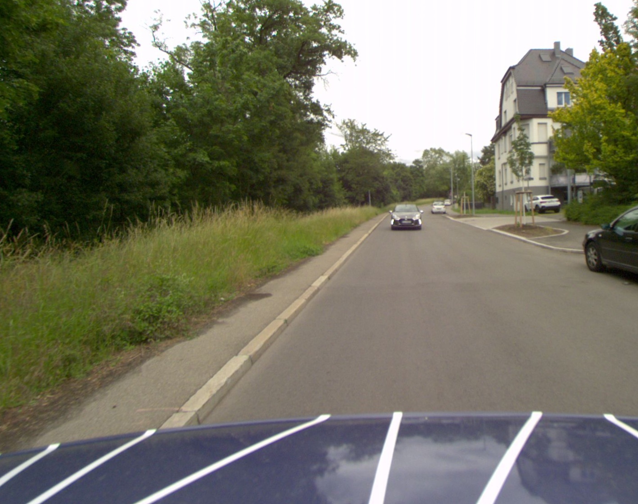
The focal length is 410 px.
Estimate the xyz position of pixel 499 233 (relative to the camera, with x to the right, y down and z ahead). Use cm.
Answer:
(832, -80, 1756)

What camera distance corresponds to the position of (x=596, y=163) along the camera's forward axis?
16066 mm

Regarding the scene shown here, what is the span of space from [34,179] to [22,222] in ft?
4.37

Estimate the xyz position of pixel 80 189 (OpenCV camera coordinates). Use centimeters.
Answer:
(-744, -212, 1500)

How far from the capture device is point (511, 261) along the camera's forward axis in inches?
396

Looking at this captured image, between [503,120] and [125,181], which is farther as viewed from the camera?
[503,120]

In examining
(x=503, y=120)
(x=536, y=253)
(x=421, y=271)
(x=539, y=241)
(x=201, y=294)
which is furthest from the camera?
(x=503, y=120)

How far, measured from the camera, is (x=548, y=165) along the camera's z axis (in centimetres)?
3435

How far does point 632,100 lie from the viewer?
57.1 ft

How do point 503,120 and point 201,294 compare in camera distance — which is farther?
point 503,120

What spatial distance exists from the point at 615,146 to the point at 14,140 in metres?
22.7

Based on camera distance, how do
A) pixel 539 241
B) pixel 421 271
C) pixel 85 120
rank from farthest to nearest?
pixel 539 241 → pixel 85 120 → pixel 421 271

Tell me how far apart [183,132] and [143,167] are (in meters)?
3.76

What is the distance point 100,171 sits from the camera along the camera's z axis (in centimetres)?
1491

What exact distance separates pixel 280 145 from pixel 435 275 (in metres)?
25.6

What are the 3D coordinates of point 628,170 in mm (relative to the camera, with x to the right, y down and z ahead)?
(13707, -3516, 15684)

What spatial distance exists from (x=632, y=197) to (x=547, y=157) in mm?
20167

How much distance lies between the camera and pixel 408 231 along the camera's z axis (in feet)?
71.7

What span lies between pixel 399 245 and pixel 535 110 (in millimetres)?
28071

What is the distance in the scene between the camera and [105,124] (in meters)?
13.1

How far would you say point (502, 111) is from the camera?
42.8 metres

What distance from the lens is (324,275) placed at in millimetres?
9446
